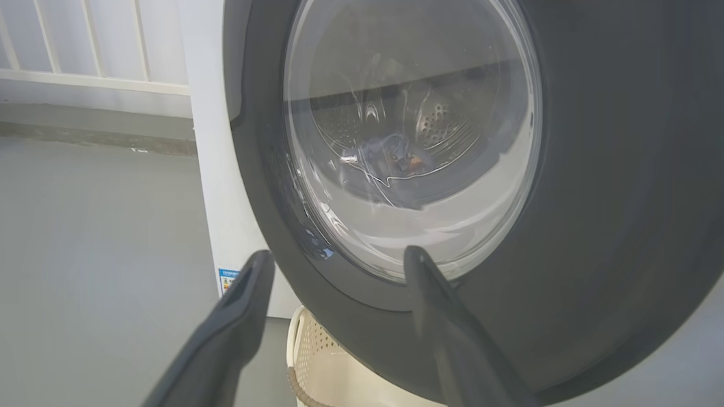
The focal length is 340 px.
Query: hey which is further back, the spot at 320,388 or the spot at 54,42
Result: The spot at 54,42.
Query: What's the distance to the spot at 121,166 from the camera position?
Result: About 1.095 metres.
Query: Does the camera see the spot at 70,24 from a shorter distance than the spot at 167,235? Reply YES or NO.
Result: NO.
